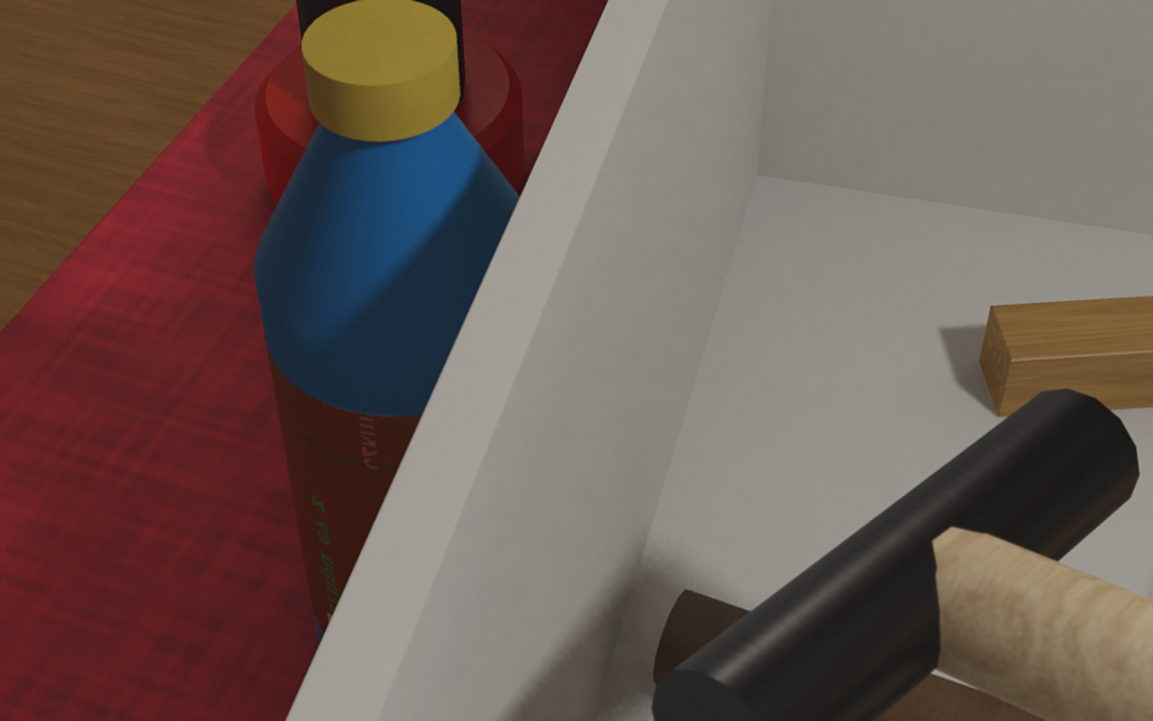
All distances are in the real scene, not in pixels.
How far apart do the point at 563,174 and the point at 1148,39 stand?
268mm

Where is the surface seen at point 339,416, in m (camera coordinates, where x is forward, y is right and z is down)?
(0.379, -0.050, 0.012)

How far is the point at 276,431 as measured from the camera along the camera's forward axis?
1.708 feet

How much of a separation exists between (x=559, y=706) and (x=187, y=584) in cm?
13.4

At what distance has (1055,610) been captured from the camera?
28.8cm

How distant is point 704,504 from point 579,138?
0.588ft

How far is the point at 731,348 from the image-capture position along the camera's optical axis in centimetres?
54.0

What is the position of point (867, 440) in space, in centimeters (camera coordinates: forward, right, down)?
(51.2, 8.3, 2.3)

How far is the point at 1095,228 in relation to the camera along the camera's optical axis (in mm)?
579

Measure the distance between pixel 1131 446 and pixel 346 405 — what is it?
0.16 m

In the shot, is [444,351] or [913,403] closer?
[444,351]

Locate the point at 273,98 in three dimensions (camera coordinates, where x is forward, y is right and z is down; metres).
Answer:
(0.579, -0.098, -0.084)

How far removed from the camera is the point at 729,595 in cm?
47.2

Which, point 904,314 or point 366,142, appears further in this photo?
point 904,314

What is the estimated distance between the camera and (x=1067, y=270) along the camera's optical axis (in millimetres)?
564

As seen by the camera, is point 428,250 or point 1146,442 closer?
point 428,250

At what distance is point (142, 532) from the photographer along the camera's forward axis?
0.49 metres

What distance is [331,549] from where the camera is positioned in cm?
41.5

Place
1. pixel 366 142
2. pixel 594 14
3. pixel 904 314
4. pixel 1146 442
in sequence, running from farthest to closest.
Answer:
pixel 594 14
pixel 904 314
pixel 1146 442
pixel 366 142

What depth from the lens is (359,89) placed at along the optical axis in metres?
0.34

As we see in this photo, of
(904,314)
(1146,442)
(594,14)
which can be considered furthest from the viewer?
(594,14)

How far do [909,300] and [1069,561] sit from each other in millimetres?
108

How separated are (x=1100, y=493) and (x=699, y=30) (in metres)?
0.15
